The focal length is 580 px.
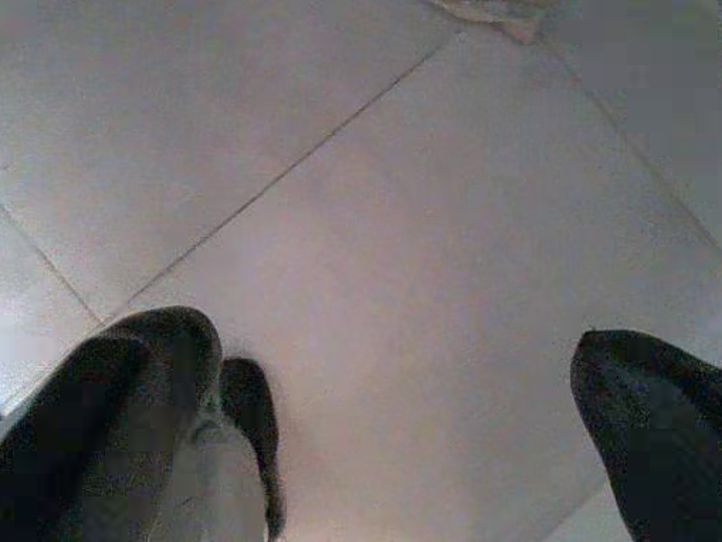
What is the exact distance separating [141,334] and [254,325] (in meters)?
0.540

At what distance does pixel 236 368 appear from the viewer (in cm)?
60.3

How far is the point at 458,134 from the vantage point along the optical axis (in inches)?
25.17

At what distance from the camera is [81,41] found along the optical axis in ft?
2.006

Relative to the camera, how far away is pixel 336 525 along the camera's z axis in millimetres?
611

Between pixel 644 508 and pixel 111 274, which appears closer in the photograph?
pixel 644 508

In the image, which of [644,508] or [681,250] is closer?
[644,508]

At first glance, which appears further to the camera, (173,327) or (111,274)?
(111,274)

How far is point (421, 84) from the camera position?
639 mm

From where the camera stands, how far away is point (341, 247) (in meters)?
0.622

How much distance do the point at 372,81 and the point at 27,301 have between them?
0.438 m

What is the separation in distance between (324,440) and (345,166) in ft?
0.977

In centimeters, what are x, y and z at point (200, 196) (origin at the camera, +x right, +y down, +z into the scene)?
(-17.2, -7.9, 61.4)

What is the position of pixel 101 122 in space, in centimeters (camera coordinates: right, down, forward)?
(-27.7, -15.8, 60.9)

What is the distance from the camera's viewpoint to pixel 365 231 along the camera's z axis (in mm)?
625

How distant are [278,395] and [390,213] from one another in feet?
0.759

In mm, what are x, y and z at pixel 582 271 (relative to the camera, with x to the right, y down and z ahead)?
(248, 1, 643)

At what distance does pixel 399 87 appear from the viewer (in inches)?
25.08

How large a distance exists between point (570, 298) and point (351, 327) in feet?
0.812

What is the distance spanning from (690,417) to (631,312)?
24.97 inches

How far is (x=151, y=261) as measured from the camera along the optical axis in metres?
0.607
